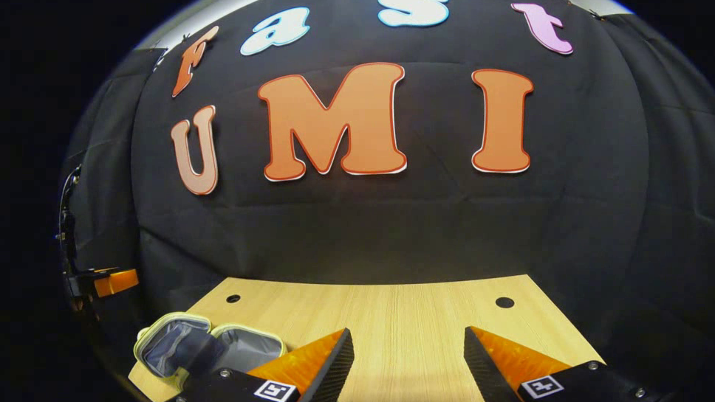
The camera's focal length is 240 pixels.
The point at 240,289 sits 29.2 inches from the camera.
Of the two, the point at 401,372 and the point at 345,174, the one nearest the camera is the point at 401,372.
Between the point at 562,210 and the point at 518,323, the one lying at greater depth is the point at 562,210.
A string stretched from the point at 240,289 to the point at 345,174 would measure 24.1 inches.
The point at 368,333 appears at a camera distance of 18.8 inches.
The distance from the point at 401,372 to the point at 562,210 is 25.2 inches.
